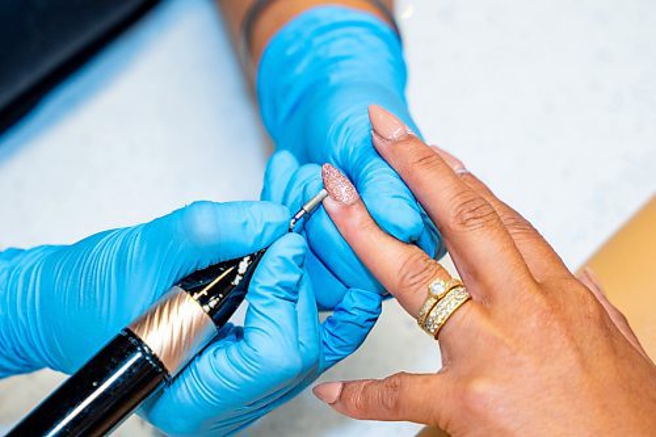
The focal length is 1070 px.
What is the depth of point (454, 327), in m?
0.338
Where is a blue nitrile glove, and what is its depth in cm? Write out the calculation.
Pixel: (339, 127)
Opposite edges: (318, 7), (368, 288)
Size in pixels = sqrt((368 - 318)^2 + (288 - 7)^2) = 285 px
Actual size: about 11.7 cm
Distance from the camera = focal length * actual size / size in pixels = 1070 * 11.7 / 285 = 43.9 cm
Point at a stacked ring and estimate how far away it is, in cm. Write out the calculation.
Pixel: (436, 297)
Opposite edges: (417, 323), (450, 278)
Size in pixels = sqrt((450 - 417)^2 + (323 - 278)^2) = 56 px
Actual size: about 1.8 cm
Distance from the camera = focal length * actual size / size in pixels = 1070 * 1.8 / 56 = 34.4 cm
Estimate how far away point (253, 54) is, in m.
0.484
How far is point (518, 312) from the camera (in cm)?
33.4
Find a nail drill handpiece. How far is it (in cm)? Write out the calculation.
Pixel: (147, 349)
Opposite edges: (11, 436), (326, 194)
Size in pixels = sqrt((326 - 11)^2 + (436 - 194)^2) = 397 px
Actual size: about 12.5 cm
Distance from the camera = focal length * actual size / size in pixels = 1070 * 12.5 / 397 = 33.7 cm
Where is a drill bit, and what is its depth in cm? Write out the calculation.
Pixel: (307, 208)
Opposite edges: (289, 227), (326, 190)
Size in pixels = sqrt((326 - 289)^2 + (227 - 190)^2) = 52 px
Actual size: about 1.8 cm
Distance from the camera = focal length * actual size / size in pixels = 1070 * 1.8 / 52 = 37.0 cm
